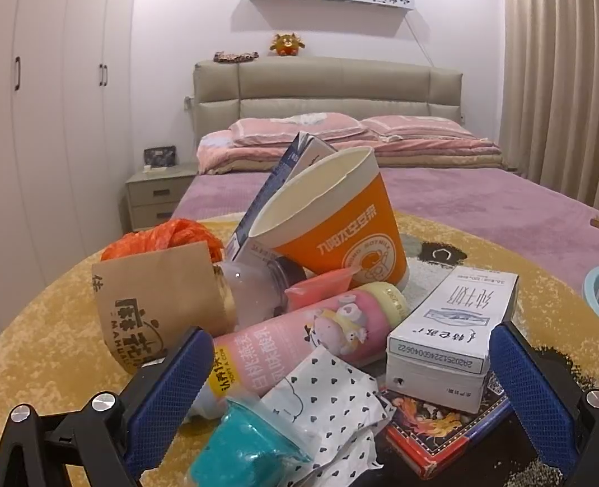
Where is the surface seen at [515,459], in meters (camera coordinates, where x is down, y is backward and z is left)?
(0.123, -0.135, -0.114)

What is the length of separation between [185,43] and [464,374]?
2507 mm

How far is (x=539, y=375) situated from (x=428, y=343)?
9.3 cm

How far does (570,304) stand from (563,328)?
0.043 meters

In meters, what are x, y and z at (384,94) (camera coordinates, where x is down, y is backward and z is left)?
(-1.016, -2.138, -0.557)

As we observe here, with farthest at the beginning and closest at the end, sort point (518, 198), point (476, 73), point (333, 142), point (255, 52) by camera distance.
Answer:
point (476, 73), point (255, 52), point (333, 142), point (518, 198)

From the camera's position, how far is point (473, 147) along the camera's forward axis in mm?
1757

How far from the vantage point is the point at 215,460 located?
0.440 ft

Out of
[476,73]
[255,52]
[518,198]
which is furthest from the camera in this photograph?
[476,73]

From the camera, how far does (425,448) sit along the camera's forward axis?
140 mm

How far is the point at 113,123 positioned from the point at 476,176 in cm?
213.0

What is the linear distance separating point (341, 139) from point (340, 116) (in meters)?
0.203

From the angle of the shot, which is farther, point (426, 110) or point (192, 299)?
point (426, 110)

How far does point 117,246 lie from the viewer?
0.975 feet

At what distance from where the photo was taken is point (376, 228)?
23.7 centimetres

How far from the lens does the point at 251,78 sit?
1.995 metres

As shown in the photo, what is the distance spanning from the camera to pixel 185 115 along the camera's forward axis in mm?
2208

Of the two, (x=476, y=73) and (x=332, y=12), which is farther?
(x=476, y=73)

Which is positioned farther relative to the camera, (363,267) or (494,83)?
(494,83)

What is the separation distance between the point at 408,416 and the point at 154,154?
2.443 meters

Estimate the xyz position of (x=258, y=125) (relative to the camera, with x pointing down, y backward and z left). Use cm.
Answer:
(-61.3, -172.8, 22.8)

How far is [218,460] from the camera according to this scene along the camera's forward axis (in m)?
0.134

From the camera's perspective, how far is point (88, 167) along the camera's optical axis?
1536 millimetres
